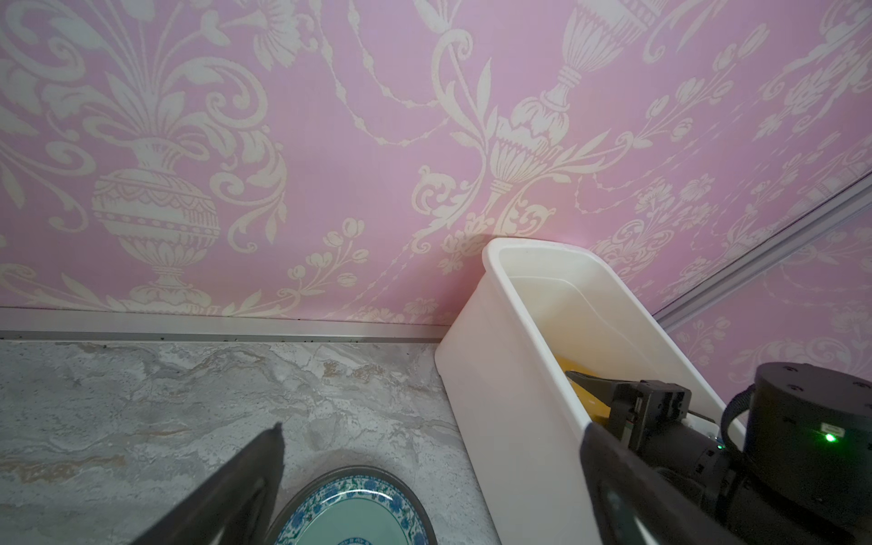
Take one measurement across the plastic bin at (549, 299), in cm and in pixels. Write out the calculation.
Real size ≈ 28.0 cm
Edges: (469, 456), (644, 309)
Apparent size = √((644 - 469)² + (456 - 309)²) = 229 px
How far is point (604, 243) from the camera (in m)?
0.440
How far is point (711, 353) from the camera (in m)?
0.633
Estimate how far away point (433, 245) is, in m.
0.354
